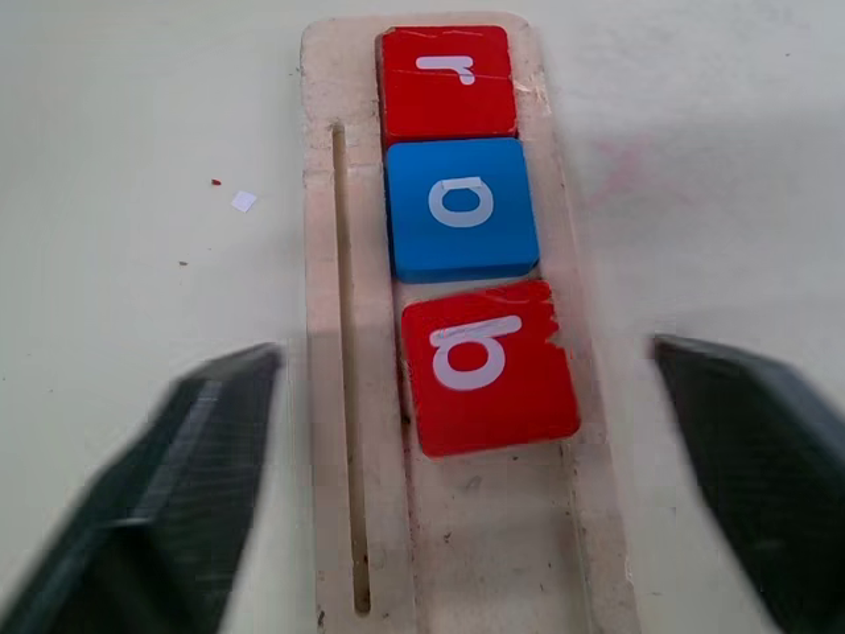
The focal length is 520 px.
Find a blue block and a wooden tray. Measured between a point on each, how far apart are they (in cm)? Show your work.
Blue block: at (458, 194), depth ≈ 11.4 cm
Wooden tray: at (491, 542), depth ≈ 10.1 cm
Gap in the image plane ≈ 7.1 cm
Depth gap = 11.4 - 10.1 = 1.3 cm
Straight-line distance = sqrt(gap in the image plane^2 + depth gap^2) = sqrt(7.1^2 + 1.3^2) = 7.2 cm
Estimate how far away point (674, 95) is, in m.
0.132
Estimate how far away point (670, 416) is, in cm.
10.9
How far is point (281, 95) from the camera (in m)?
0.128
